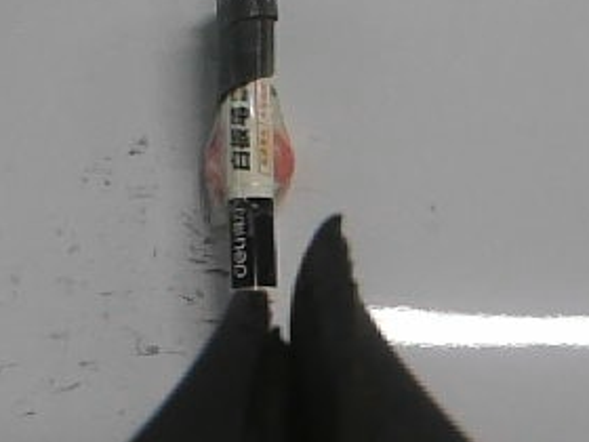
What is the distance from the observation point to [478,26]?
1.184 ft

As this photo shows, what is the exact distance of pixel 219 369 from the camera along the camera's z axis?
10.3cm

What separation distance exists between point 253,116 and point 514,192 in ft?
0.316

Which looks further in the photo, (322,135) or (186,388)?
(322,135)

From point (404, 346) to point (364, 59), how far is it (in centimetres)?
9.9

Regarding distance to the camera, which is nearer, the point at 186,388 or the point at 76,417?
the point at 186,388

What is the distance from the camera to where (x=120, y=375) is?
33.8 cm

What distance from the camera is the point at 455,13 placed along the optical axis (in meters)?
0.361

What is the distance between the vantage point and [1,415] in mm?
335

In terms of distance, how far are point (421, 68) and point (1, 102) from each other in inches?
5.73

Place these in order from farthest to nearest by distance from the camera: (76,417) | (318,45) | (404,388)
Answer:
(318,45) → (76,417) → (404,388)

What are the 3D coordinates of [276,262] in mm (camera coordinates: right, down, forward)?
(-6, 13, 326)

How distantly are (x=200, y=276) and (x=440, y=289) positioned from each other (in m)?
0.080

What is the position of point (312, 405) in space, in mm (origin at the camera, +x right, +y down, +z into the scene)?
(2, 18, 105)

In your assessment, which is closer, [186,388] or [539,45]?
[186,388]

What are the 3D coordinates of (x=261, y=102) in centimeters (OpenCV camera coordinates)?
(-1.0, -3.7, 32.3)

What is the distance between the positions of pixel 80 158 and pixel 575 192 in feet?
0.553

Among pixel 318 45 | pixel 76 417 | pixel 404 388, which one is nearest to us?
pixel 404 388

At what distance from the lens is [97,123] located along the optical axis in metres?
0.350

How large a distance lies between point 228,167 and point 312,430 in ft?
0.733

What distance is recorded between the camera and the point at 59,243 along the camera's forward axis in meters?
0.344

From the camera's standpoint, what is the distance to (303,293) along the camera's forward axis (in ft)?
0.387

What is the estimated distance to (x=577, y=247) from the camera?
35.0 centimetres
